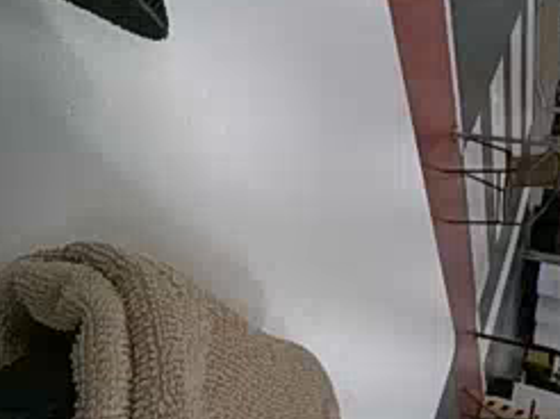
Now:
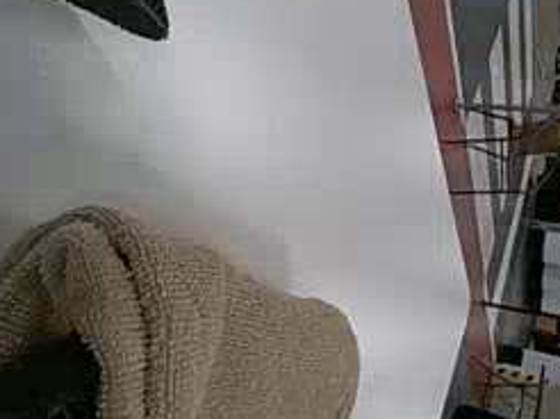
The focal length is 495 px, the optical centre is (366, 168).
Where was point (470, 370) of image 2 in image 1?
[458, 403]
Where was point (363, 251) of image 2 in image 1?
[340, 306]
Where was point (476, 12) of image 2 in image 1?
[479, 43]
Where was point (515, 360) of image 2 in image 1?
[506, 394]
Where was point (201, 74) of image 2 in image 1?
[176, 147]
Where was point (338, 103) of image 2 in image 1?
[320, 162]
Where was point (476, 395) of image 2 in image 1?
out of view
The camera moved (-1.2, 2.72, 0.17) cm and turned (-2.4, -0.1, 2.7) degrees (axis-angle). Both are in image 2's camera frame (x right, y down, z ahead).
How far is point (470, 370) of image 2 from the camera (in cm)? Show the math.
In image 1: (458, 403)
Lens distortion: small
Corrected for the turn = (458, 403) rotated by (2.4, 0.1, -2.7) degrees = (467, 374)
Disparity in y = 374 − 370 = 4 px, too small to triangulate
Depth ≈ 479.4 cm
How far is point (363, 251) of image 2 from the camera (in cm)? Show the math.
In image 1: (340, 306)
Lens distortion: small
Corrected for the turn = (340, 306) rotated by (2.4, 0.1, -2.7) degrees = (347, 285)
Disparity in y = 285 − 251 = 34 px
Pixels from centre = 285 − 168 = 117 px
Depth = (focal length × move down − pixels from centre × move ahead) ÷ disparity = (495 × 2.72 − 117 × 0.17) ÷ 34 = (1346.4 − 19.89) ÷ 34 = 1326.51 ÷ 34 = 39.0 cm
